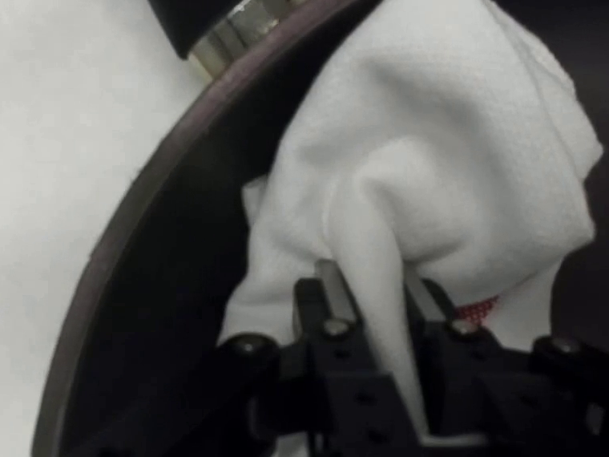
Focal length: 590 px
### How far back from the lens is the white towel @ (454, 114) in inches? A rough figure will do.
6

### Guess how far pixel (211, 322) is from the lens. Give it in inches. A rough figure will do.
7

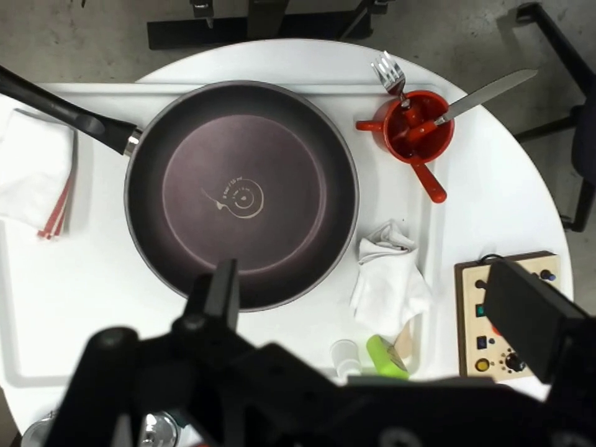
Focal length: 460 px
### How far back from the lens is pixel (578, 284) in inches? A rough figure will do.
62

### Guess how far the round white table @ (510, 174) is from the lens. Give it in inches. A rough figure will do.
27

